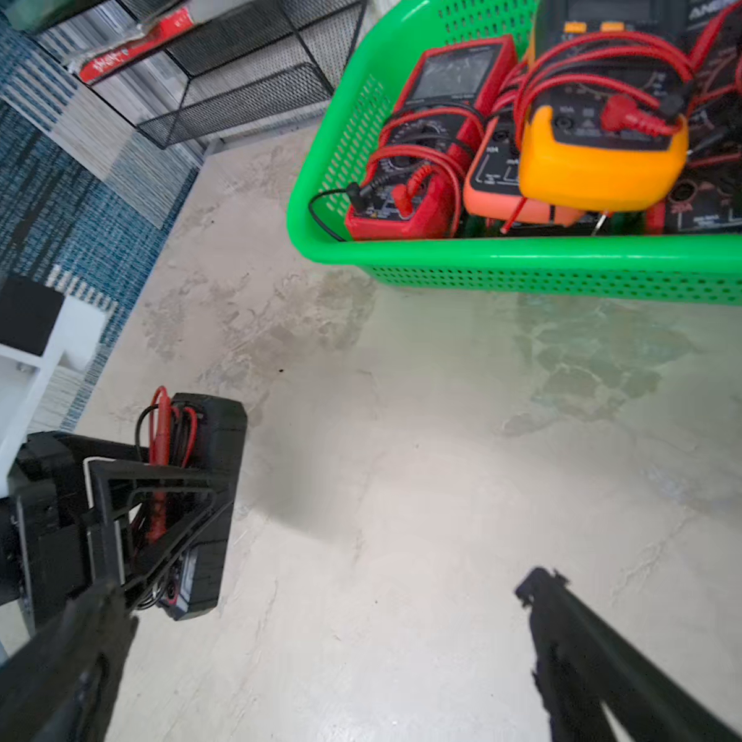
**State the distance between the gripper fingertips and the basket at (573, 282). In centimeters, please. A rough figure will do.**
26 cm

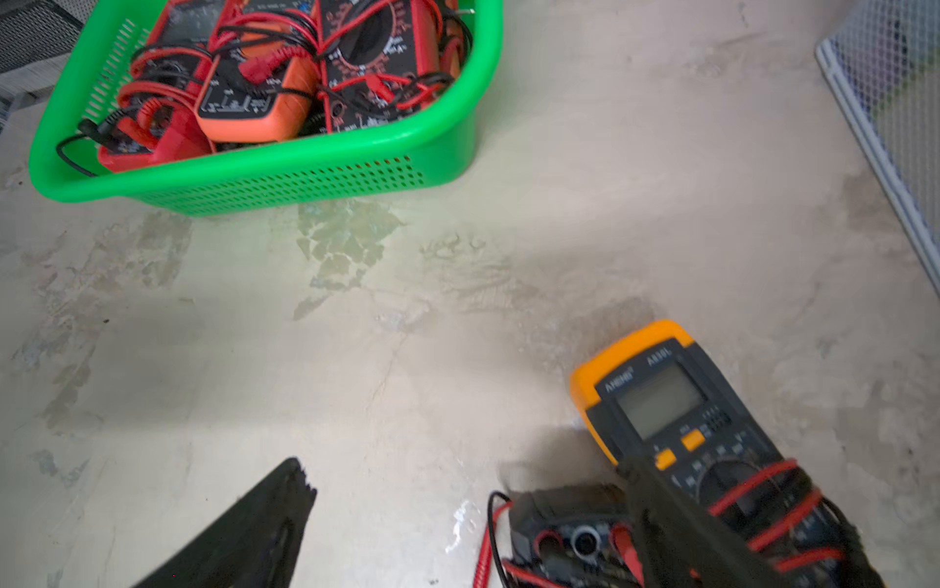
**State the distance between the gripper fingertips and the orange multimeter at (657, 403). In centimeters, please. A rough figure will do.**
12 cm

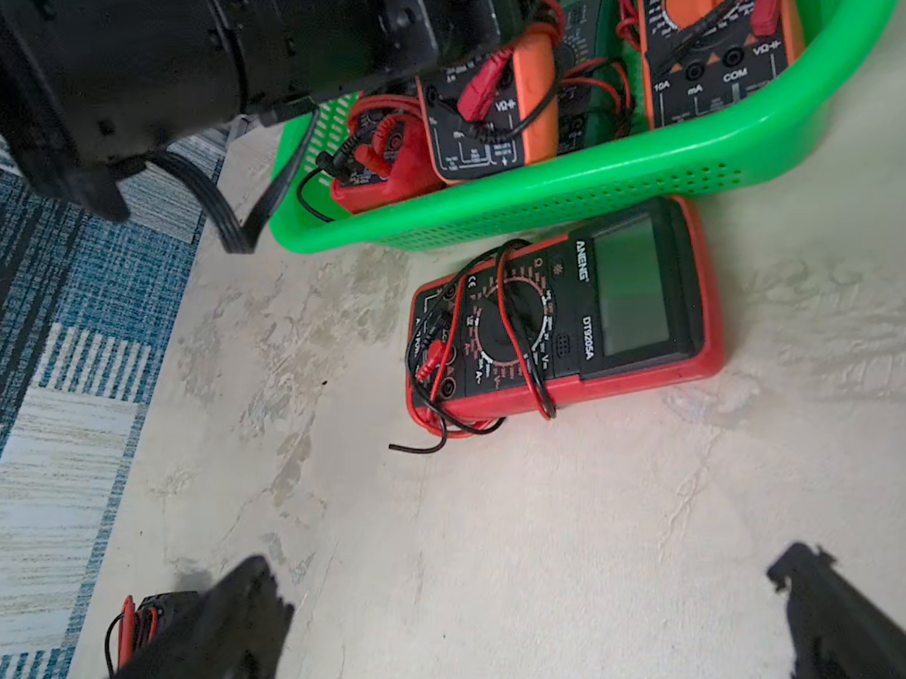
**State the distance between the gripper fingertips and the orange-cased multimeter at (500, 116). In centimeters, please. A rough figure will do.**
20 cm

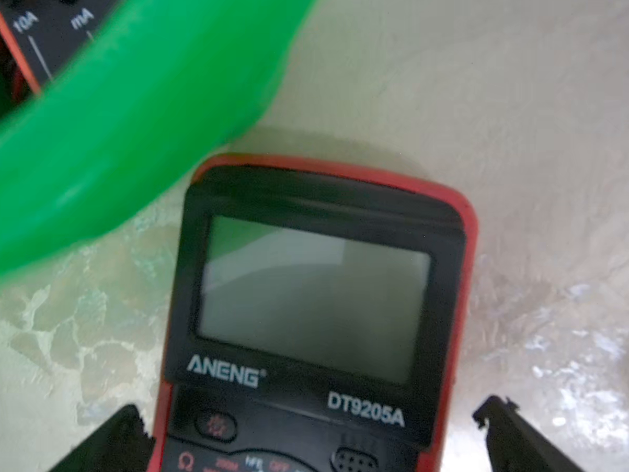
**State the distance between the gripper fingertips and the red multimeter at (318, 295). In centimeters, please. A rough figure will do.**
3 cm

